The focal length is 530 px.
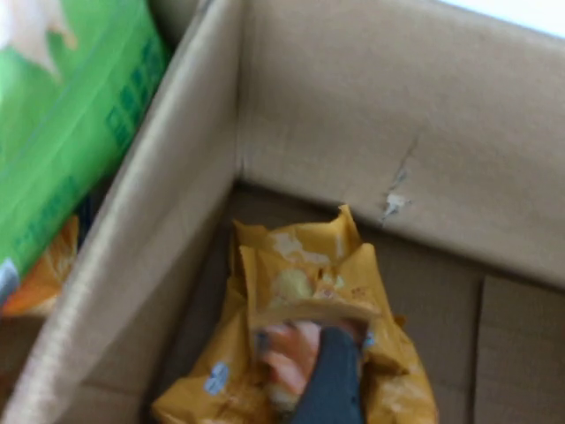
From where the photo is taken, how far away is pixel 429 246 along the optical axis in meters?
0.38

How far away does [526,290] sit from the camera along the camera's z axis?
37.2 centimetres

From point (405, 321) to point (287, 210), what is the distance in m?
0.11

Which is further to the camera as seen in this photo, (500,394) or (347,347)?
(500,394)

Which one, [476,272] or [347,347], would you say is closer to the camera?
[347,347]

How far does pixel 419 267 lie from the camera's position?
1.214 feet

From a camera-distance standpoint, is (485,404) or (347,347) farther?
(485,404)

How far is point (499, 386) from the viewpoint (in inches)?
13.62

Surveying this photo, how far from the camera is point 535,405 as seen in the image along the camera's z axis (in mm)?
343

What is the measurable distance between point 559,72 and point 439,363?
197mm

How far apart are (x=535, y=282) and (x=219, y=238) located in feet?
0.73

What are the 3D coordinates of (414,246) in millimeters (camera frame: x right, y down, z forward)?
(94, 16, 375)

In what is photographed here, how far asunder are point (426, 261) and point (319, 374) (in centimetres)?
29.6

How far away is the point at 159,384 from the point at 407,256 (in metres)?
0.18

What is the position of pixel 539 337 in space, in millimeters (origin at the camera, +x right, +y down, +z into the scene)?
(173, 76, 360)

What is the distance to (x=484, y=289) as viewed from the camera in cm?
36.9

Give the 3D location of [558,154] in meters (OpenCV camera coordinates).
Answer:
(0.140, -0.035, 0.272)

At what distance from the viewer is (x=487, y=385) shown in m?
0.34

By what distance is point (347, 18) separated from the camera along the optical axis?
0.777 ft

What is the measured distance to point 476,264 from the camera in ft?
1.23
